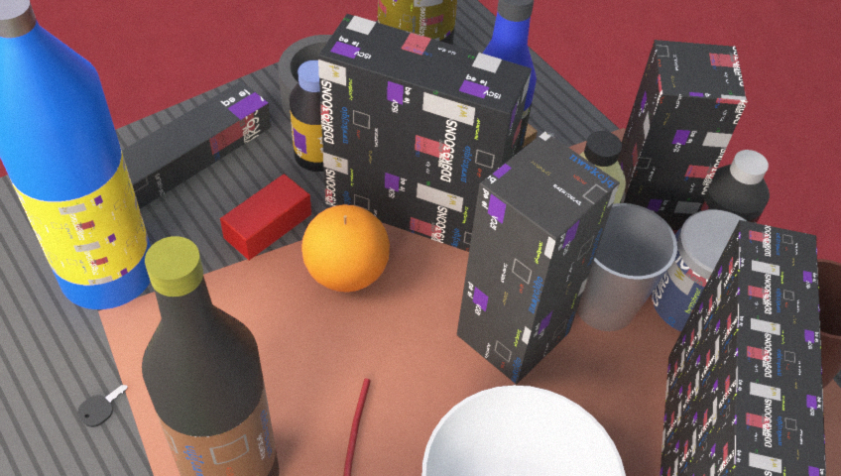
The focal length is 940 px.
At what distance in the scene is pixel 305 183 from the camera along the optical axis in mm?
955

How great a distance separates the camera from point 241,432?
0.638m

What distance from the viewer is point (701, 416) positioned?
2.230 feet

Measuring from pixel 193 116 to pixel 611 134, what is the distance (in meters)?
0.422

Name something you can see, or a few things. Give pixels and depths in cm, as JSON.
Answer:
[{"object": "box", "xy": [532, 253], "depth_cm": 68.7}]

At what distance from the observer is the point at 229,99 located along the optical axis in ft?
3.178

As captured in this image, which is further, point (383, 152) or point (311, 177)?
point (311, 177)

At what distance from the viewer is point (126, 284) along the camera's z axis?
0.839 metres

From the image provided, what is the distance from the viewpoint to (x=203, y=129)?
94.2 centimetres

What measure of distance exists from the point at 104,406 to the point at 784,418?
0.537 meters

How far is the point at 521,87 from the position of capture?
77.0 cm

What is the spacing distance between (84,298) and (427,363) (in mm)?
313

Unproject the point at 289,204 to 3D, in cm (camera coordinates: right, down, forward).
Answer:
(-12.6, -3.2, 89.4)

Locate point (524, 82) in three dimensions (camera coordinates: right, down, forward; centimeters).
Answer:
(8.6, -12.8, 77.4)

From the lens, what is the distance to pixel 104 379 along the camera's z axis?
81.1cm

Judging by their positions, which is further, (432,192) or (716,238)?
(432,192)

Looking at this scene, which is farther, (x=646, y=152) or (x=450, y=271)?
(x=450, y=271)

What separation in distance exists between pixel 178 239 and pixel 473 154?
0.335m
